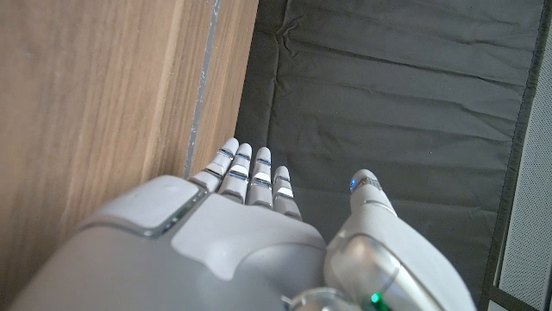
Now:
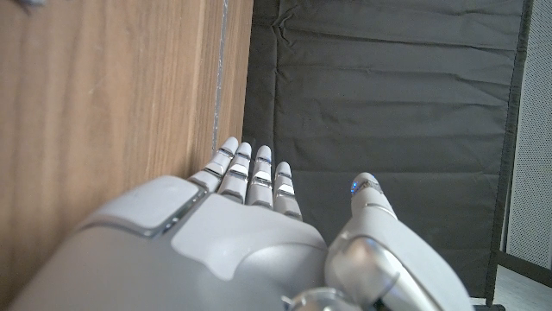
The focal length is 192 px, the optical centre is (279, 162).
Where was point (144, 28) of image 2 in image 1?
[65, 44]
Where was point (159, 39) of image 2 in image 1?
[95, 56]
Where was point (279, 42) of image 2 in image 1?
[280, 52]
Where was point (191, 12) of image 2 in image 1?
[157, 22]
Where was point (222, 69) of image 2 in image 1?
[207, 80]
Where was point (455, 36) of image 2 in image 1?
[463, 65]
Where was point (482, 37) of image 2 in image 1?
[491, 69]
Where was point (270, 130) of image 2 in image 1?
[263, 141]
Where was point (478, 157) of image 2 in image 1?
[477, 192]
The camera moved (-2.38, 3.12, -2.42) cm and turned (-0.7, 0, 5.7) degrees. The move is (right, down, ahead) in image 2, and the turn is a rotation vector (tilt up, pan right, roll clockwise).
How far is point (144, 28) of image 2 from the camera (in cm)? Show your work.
In image 1: (65, 44)
Lens distortion: small, but non-square pixels can throw off triangulation
Depth by eye ~ 11.1 cm
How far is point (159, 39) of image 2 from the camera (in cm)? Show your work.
In image 1: (95, 56)
Lens distortion: small, but non-square pixels can throw off triangulation
Depth by eye ~ 12.6 cm
